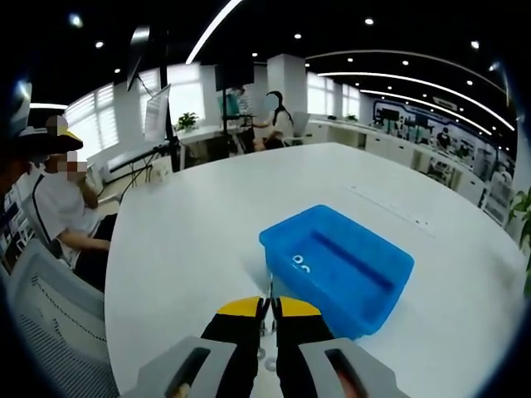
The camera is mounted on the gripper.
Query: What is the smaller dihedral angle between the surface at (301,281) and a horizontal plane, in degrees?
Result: 89
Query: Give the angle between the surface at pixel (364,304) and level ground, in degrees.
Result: 0
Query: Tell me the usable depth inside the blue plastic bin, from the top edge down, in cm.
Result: 5
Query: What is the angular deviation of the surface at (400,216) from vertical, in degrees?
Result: 90
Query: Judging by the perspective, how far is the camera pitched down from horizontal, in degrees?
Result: 29
